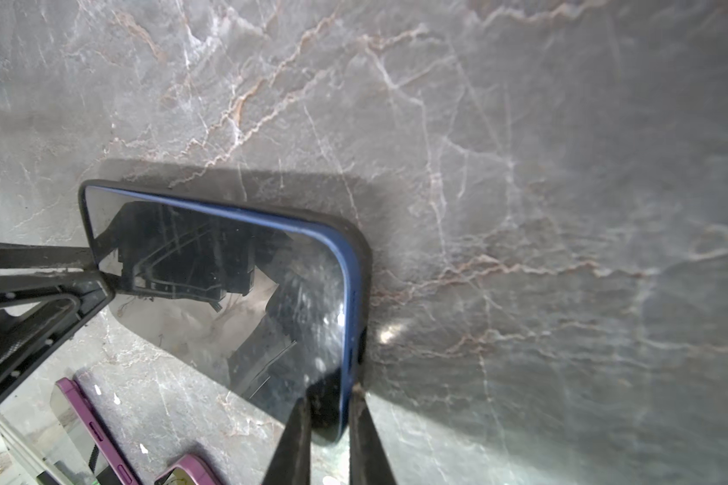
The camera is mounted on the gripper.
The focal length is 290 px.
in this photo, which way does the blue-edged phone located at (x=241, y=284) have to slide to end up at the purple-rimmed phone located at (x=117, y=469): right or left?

Left.

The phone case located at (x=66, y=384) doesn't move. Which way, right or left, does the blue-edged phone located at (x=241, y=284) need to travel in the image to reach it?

Left.

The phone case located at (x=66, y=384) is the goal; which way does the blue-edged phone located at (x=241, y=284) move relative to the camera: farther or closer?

Farther.

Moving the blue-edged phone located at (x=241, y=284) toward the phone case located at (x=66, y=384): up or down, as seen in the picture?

Down.

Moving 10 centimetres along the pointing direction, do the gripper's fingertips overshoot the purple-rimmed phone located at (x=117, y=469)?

Yes.

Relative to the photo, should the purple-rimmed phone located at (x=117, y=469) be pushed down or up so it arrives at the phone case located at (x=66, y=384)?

Up.

